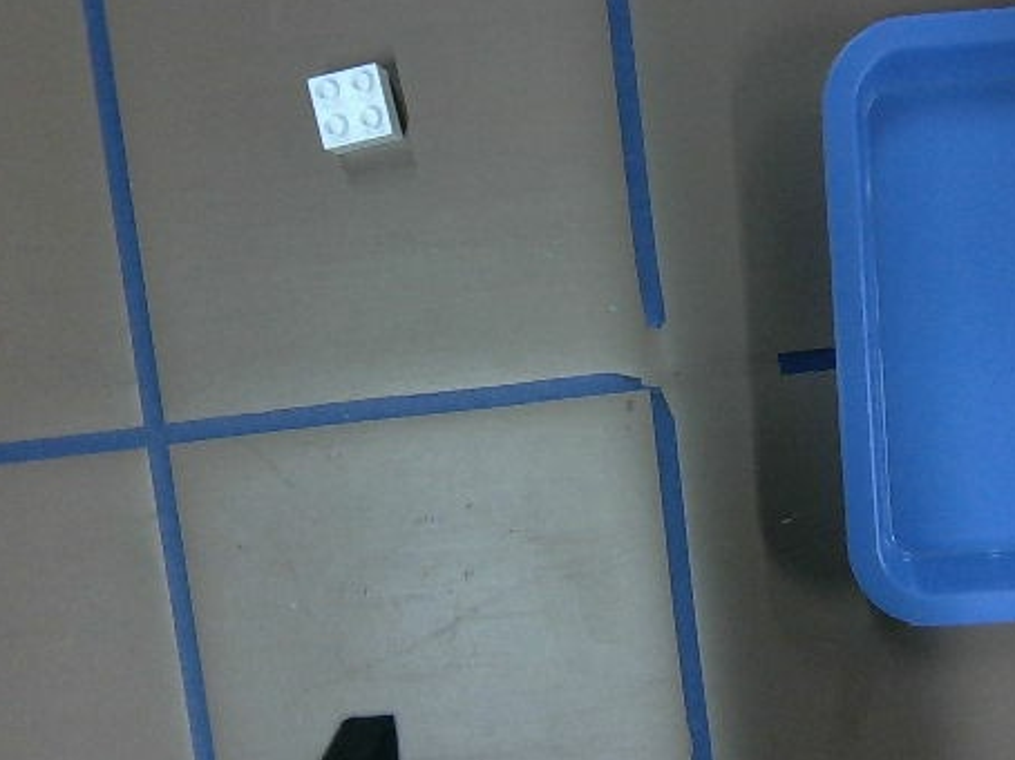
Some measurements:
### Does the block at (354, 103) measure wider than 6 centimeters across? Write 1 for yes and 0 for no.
0

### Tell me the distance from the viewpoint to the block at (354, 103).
About 46 centimeters.

